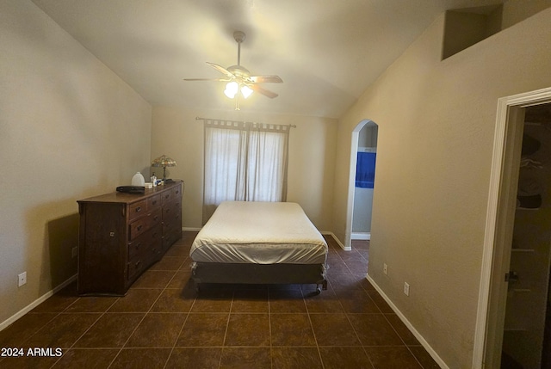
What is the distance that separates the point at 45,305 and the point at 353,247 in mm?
4125

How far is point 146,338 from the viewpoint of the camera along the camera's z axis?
1793 millimetres

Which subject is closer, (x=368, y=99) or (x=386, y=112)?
(x=386, y=112)

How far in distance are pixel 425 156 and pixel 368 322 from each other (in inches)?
64.6

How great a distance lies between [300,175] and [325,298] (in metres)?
2.59

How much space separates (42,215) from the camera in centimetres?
209

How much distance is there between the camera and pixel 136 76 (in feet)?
10.6

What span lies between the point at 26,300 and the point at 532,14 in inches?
182

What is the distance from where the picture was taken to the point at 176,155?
4.36 meters

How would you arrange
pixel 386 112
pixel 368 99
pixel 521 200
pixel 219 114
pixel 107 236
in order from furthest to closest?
pixel 219 114
pixel 368 99
pixel 386 112
pixel 107 236
pixel 521 200

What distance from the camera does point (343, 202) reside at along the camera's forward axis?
4051mm

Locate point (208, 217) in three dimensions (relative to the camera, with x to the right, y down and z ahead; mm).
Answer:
(-1353, 664, 4445)

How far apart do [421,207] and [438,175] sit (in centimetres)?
35

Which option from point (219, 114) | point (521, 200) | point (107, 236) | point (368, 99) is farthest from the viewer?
point (219, 114)

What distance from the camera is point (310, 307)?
2.28 m

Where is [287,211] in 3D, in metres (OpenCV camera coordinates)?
(0.20, 0.43, 3.57)

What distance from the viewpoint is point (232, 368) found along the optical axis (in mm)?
1561

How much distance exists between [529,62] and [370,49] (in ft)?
4.87

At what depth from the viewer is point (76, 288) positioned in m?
2.38

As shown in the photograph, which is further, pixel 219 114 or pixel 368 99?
pixel 219 114

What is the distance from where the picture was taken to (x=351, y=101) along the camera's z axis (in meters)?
3.67

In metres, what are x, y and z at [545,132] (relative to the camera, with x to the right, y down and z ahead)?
(1.88, -0.36, 1.53)
